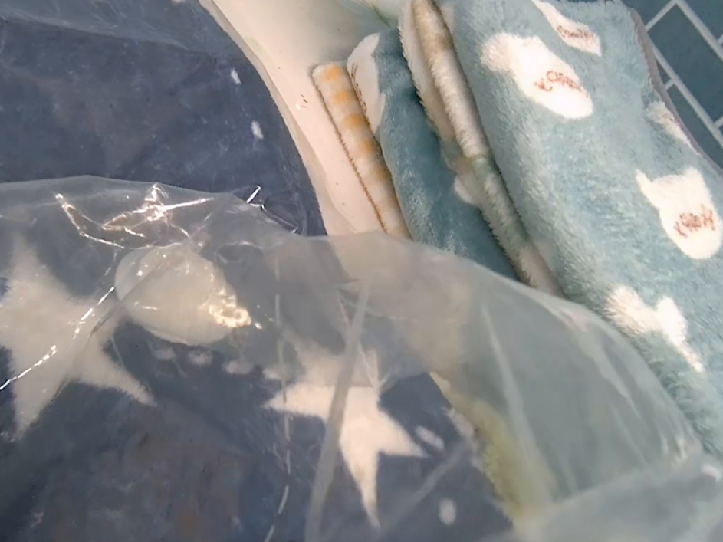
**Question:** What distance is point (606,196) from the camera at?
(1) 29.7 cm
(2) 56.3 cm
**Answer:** 1

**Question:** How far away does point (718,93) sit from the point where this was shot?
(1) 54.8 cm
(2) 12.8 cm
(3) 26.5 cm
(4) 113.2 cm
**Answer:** 1

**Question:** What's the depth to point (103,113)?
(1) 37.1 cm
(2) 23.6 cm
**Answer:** 2

